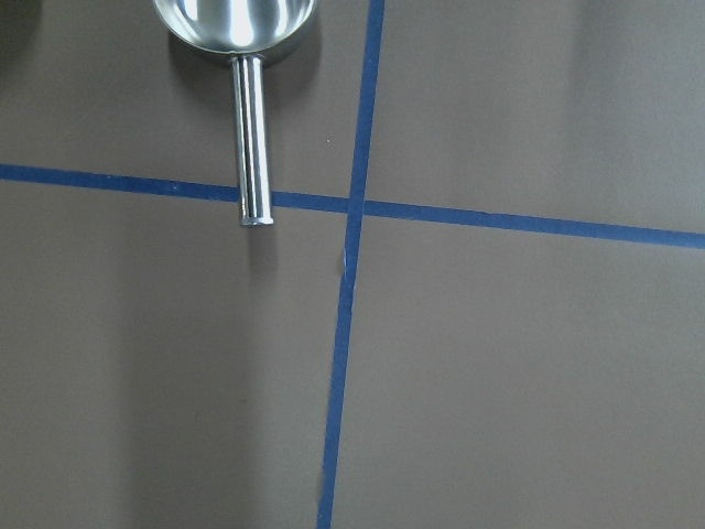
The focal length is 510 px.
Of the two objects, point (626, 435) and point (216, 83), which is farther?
point (626, 435)

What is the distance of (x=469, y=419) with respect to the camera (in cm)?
35.2

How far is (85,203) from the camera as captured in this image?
330 mm

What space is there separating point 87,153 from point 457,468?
0.325 meters

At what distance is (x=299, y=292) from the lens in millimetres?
340

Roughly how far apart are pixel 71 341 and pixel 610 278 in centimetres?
36.5

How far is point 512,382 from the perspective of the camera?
35.1cm

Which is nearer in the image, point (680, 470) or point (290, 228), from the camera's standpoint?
point (290, 228)

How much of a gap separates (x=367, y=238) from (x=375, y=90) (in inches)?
3.80

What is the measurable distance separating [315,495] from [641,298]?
0.263 metres

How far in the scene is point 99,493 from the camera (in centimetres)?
34.4

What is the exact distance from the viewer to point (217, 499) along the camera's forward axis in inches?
13.72

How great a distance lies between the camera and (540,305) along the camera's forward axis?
0.348m

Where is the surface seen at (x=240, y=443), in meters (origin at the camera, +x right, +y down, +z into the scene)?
(-0.077, 0.123, 0.346)

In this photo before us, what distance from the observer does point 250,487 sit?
349 millimetres

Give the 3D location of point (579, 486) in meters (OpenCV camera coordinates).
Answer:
(0.160, 0.158, 0.359)

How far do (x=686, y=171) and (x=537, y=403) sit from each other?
189 millimetres

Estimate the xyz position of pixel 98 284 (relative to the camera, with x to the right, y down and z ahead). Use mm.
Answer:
(-168, 14, 334)

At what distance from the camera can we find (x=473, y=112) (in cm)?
33.7

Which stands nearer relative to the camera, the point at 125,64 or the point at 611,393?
the point at 125,64

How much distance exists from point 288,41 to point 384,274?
6.11 inches
